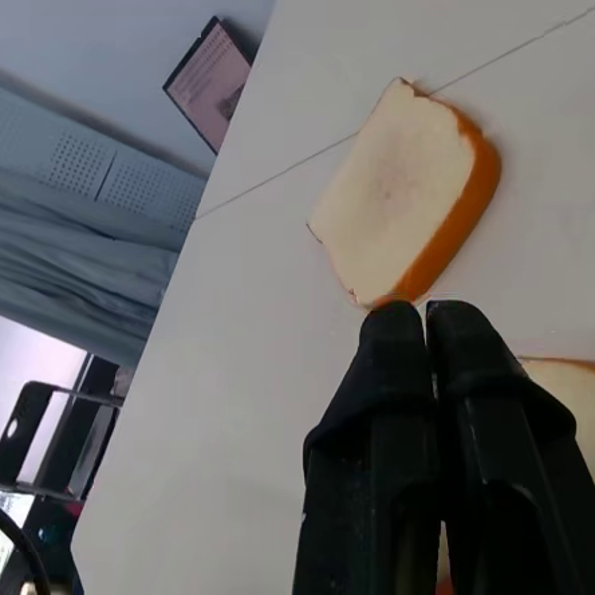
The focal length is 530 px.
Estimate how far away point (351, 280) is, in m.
0.280
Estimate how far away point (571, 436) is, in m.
0.066
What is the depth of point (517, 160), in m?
0.230
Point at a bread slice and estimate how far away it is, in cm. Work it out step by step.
Position in the image: (416, 185)
Opposite edges: (348, 289), (458, 111)
Size in the image = √((458 − 348)² + (289 − 111)²) = 209 px
True size ≈ 10.6 cm
Depth = focal length × true size ÷ size in the image = 530 × 10.6 ÷ 209 = 26.9 cm
